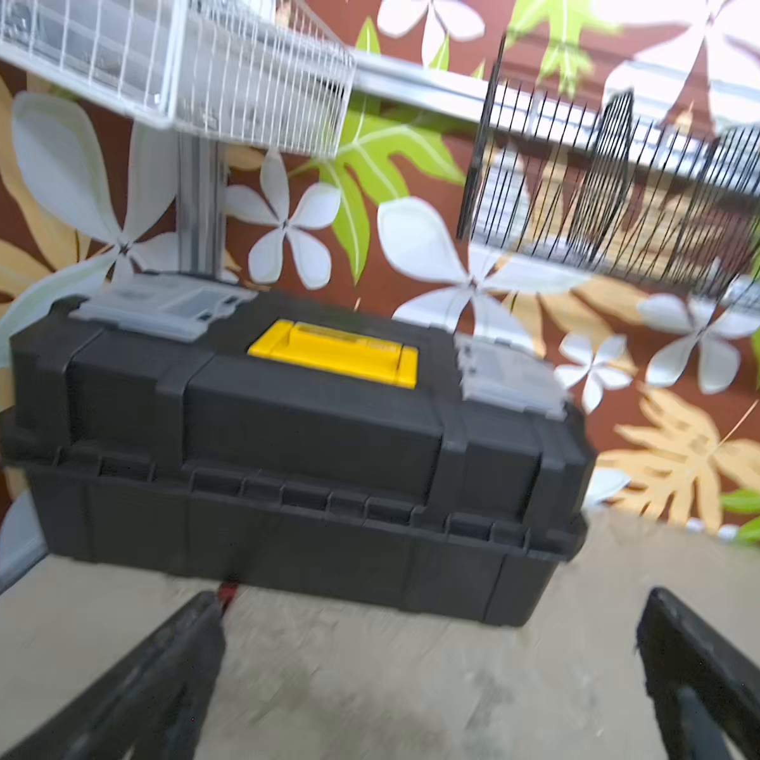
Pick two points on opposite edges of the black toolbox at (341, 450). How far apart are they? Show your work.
Actual size ≈ 37.6 cm
Edge pixels: (16, 400), (585, 489)
Apparent size = sqrt((585 - 16)^2 + (489 - 400)^2) = 576 px
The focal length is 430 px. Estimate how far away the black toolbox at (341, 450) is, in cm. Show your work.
Distance from the camera = focal length * actual size / apparent size = 430 * 37.6 / 576 = 28.1 cm
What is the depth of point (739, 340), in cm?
50.0
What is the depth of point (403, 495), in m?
0.297
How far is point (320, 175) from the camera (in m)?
0.476
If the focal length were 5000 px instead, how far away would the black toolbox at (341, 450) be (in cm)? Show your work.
Distance from the camera = focal length * actual size / apparent size = 5000 * 37.6 / 576 = 326.4 cm
